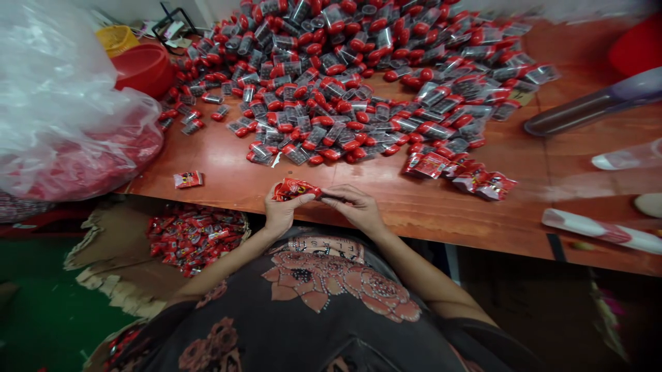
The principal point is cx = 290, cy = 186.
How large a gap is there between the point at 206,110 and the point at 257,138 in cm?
22.7

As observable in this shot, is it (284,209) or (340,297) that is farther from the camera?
(284,209)

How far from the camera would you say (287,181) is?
0.914 feet

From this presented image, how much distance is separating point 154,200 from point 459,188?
3.425ft

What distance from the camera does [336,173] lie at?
409 mm

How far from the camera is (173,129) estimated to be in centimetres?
51.4

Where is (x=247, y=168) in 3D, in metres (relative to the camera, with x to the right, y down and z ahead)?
(-0.115, -0.064, 0.438)

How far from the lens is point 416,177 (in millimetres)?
381

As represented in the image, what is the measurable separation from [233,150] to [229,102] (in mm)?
222

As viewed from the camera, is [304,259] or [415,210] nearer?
[304,259]

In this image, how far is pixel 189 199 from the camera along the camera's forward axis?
0.444m

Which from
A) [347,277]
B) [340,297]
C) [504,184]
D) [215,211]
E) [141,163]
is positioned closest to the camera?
[340,297]

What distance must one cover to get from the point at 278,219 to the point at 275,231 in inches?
1.20

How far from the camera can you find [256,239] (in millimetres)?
287

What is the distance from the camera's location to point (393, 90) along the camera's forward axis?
1.517 feet

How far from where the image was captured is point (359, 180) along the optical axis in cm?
39.9

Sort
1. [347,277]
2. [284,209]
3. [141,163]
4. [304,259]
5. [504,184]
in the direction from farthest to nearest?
[141,163], [504,184], [284,209], [304,259], [347,277]

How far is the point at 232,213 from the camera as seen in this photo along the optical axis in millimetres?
623

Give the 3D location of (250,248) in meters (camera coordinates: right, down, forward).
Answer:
(-0.069, 0.145, 0.283)

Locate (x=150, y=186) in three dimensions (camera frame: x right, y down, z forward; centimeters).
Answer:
(-40.5, 0.1, 47.2)

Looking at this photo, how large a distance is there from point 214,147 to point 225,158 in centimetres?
6.6

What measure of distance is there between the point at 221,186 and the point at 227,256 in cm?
22.9

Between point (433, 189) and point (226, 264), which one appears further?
point (433, 189)
